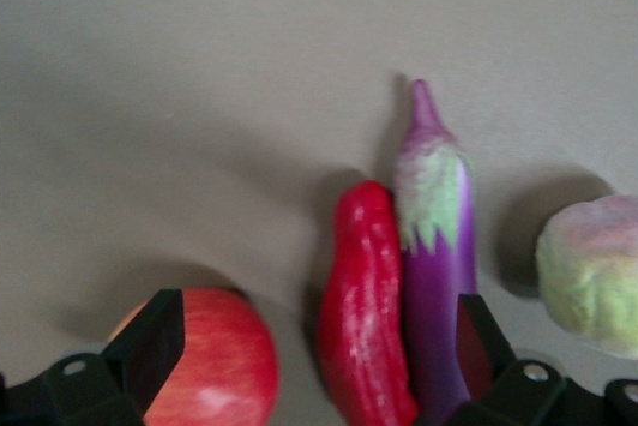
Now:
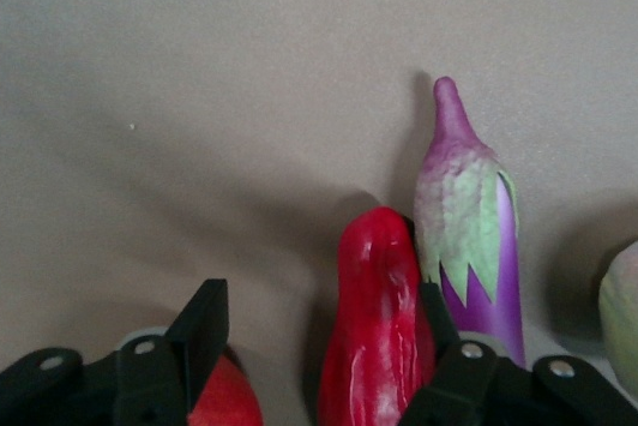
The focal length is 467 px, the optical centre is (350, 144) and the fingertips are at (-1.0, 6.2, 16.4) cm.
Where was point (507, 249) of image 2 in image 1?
[465, 212]
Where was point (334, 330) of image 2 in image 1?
[332, 276]
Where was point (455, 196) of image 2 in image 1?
[425, 171]
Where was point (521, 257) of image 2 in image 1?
[477, 219]
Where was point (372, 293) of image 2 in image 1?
[361, 246]
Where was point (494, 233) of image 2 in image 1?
[455, 200]
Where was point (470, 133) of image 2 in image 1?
[438, 124]
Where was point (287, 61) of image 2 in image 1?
[292, 64]
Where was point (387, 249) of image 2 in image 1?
[372, 212]
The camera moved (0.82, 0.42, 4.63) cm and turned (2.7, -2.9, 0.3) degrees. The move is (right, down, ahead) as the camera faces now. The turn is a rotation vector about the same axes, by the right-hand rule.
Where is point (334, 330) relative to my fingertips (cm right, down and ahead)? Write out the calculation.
In image 1: (332, 276)
Lens distortion: small
Corrected for the turn = (332, 276) rotated by (-2.7, 2.9, -0.3) degrees = (356, 300)
Parallax in y = 300 - 330 = -30 px
Pixels from centre = 300 - 144 = 156 px
Depth = (focal length × move down - pixels from centre × move ahead) / parallax = (467 × 0.42 - 156 × 4.63) / (-30) = (196.14 - 722.28) / (-30) = -526.14 / (-30) = 17.5 cm
Right of the camera = (x - centre x) × depth / focal length = (334 - 350) × 17.5 / 467 = -0.6 cm
Down from the camera = (y - centre y) × depth / focal length = (330 - 144) × 17.5 / 467 = 7.0 cm
From the fingertips = (right, down, depth) - fingertips = (-0.6, 7.0, 17.5) - (-1.0, 6.2, 16.4) = (0.4, 0.8, 1.1) cm
If I closed now, would that point be between the fingertips? maybe
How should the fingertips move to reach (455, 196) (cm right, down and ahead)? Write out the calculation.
In image 1: (425, 171)
Lens distortion: small
Corrected for the turn = (425, 171) rotated by (-2.7, 2.9, -0.3) degrees = (450, 193)
Parallax in x = 450 - 455 = -5 px, too small to triangulate
Estimated depth ≈ 15.6 cm
Right of the camera = (x - centre x) × depth / focal length = (455 - 350) × 15.6 / 467 = 3.5 cm
Down from the camera = (y - centre y) × depth / focal length = (196 - 144) × 15.6 / 467 = 1.7 cm
From the fingertips = (right, down, depth) - fingertips = (3.5, 1.7, 15.6) - (-1.0, 6.2, 16.4) = (4.5, -4.5, -0.8) cm
If I closed now, would that point be between the fingertips? no
